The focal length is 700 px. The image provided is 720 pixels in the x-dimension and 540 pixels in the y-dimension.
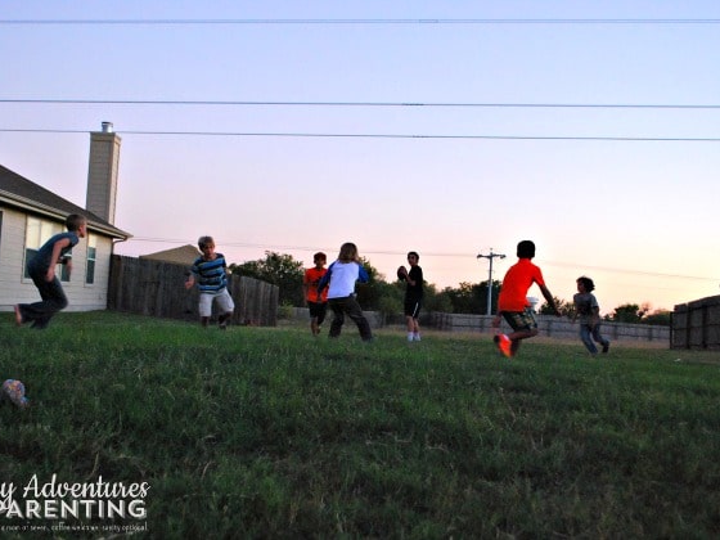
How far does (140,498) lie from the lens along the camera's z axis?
321cm

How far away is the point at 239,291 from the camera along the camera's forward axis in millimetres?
27489

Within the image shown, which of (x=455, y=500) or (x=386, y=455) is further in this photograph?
(x=386, y=455)

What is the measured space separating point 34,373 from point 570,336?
41.1 m

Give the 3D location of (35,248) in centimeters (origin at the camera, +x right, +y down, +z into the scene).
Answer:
(-948, -62, 2031)

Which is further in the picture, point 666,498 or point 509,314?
point 509,314

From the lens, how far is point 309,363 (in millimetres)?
6163

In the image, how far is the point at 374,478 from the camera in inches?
138

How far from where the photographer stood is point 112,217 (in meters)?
27.8

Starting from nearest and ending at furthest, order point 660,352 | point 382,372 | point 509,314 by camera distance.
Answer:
point 382,372 < point 509,314 < point 660,352

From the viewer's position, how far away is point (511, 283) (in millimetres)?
9426

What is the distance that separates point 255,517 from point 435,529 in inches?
30.8

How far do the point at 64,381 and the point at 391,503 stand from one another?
278cm

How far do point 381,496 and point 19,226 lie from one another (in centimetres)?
1881

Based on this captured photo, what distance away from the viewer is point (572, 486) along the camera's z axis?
3.50 meters

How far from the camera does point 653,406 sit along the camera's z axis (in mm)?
5071

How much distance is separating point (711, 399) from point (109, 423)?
177 inches

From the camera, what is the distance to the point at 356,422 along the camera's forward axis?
14.3ft

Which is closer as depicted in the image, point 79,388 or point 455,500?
point 455,500

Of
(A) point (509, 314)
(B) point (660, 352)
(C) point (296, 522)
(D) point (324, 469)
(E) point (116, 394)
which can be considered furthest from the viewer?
(B) point (660, 352)

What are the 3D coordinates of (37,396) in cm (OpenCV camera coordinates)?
(-211, 83, 456)

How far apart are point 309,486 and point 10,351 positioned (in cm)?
362

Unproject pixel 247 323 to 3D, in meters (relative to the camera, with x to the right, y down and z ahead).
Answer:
(-4.52, 2.15, 28.15)
